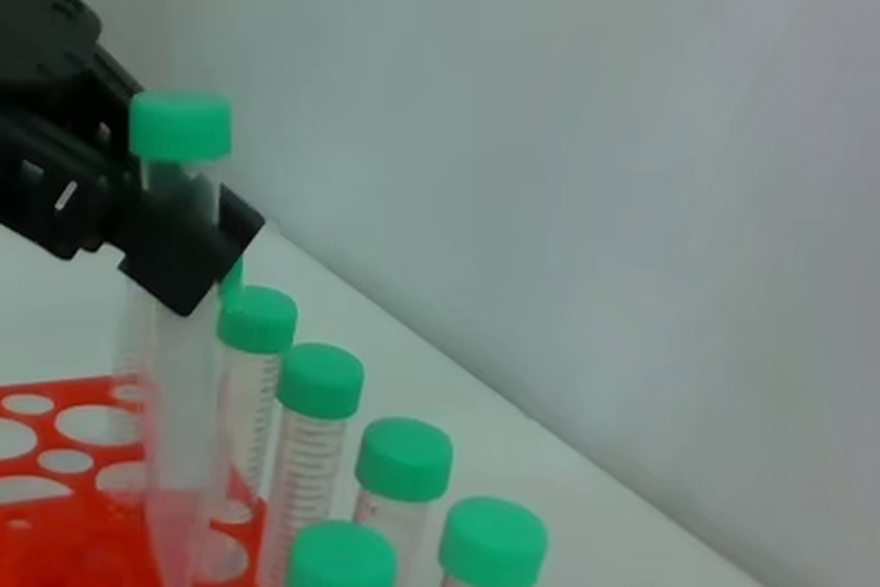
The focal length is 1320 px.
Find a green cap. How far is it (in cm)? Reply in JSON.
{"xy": [340, 559], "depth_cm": 23.7}
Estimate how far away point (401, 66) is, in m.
0.618
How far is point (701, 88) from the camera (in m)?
0.480
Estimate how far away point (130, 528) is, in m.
0.373
